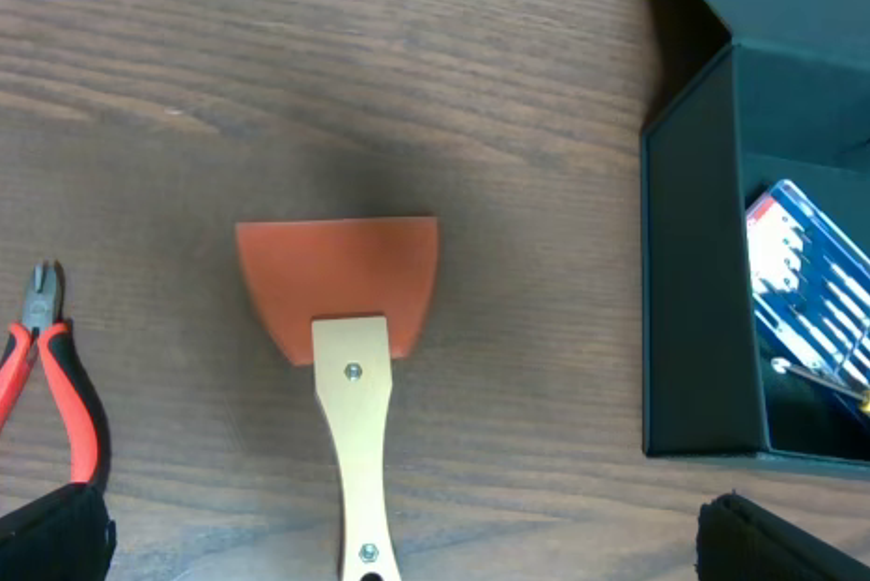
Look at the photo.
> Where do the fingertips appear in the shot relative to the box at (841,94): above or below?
Below
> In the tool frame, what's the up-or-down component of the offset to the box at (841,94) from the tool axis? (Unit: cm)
Up 3.8 cm
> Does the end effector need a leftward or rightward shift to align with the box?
Right
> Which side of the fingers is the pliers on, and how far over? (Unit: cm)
Left 15.7 cm
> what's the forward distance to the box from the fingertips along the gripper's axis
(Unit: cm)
23.7 cm
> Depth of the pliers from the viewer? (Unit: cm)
25.7 cm
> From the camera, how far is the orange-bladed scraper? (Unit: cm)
28.4 cm
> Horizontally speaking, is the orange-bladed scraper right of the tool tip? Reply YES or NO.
NO
